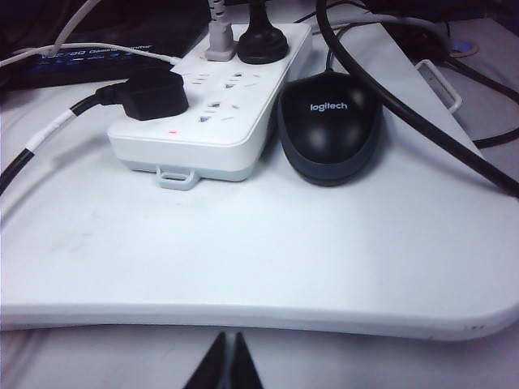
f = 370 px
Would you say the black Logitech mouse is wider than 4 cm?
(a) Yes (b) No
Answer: (a)
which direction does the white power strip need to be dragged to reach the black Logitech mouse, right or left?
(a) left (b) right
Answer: (b)
